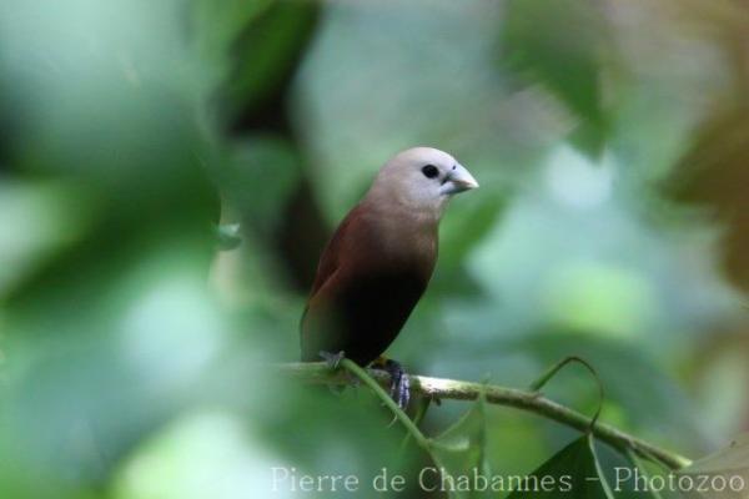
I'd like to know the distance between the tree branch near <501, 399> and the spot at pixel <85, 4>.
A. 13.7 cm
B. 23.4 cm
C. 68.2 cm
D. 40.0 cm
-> B
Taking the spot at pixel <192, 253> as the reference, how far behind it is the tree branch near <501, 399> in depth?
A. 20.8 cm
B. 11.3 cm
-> A
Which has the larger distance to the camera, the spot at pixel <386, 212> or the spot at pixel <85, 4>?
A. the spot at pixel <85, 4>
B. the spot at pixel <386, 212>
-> B
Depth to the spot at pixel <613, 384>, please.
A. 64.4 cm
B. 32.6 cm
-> A
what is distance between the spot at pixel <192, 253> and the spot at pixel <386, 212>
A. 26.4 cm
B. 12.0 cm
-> A
